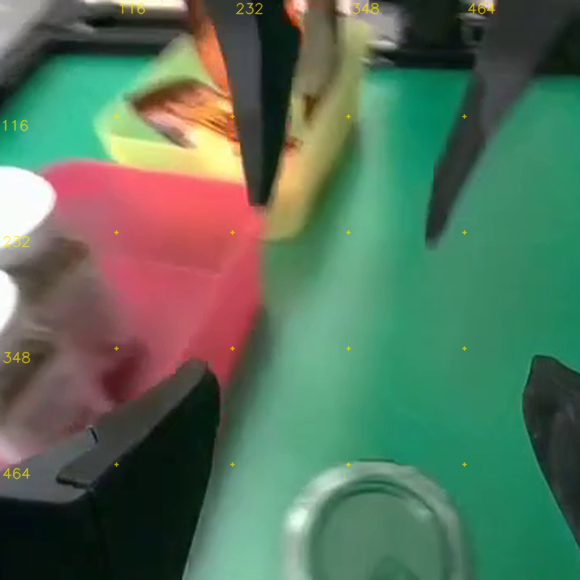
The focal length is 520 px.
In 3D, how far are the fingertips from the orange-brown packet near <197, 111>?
Close to 0.307 m.
